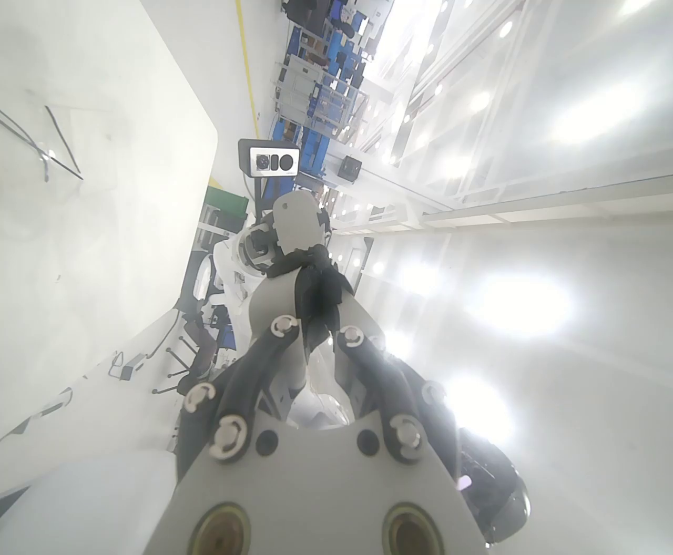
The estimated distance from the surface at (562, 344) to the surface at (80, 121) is 305.2 centimetres.
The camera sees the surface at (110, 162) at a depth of 31.8 centimetres.
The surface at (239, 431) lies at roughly 6.5 centimetres from the camera.
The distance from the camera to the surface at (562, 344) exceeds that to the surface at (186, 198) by 147.5 centimetres.
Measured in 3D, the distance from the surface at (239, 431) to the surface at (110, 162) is 41.6 centimetres.
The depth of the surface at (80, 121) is 26.5 centimetres.
